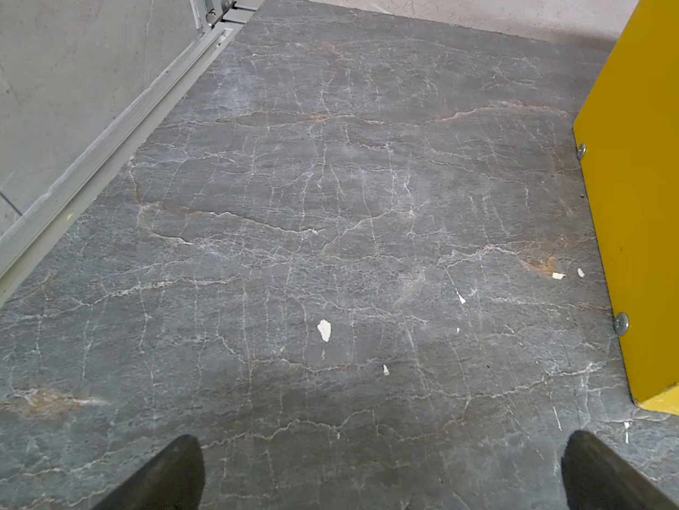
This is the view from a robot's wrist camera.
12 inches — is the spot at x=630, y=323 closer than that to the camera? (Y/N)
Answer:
Y.
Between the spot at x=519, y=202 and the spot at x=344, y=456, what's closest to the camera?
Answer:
spot at x=344, y=456
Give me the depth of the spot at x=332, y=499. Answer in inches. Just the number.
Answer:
5.6
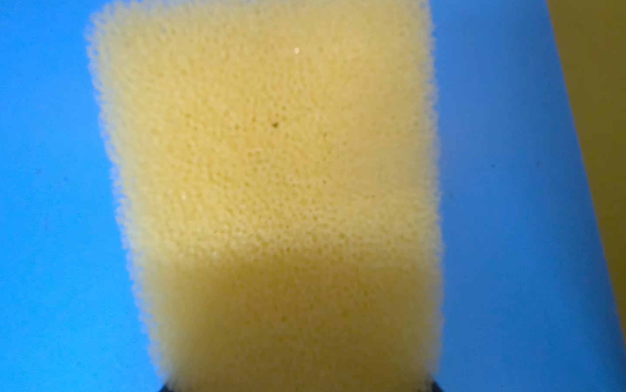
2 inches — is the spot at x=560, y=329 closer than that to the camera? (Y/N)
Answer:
N.
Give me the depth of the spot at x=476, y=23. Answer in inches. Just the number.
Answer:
4.8
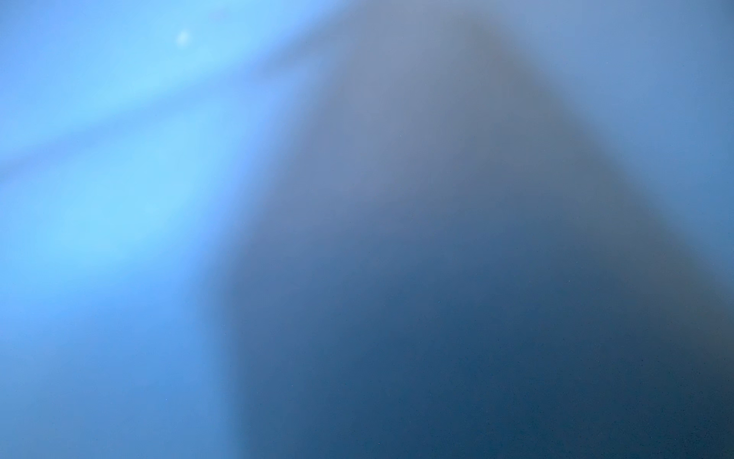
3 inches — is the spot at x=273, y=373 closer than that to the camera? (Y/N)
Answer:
Y.
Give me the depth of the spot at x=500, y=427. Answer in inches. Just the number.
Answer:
1.6
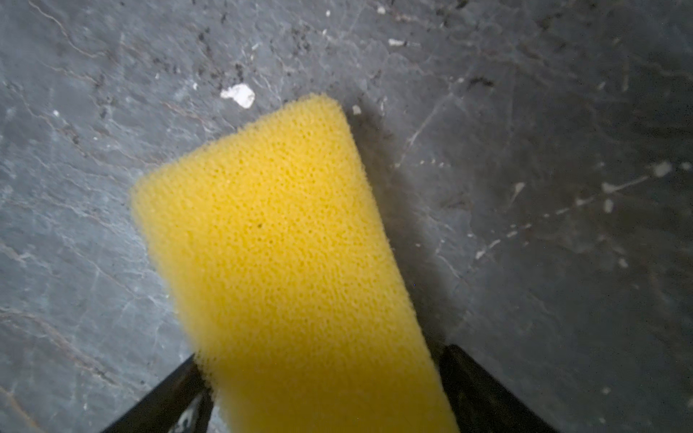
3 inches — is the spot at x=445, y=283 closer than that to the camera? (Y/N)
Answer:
N.
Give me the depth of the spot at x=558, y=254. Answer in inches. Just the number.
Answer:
3.6
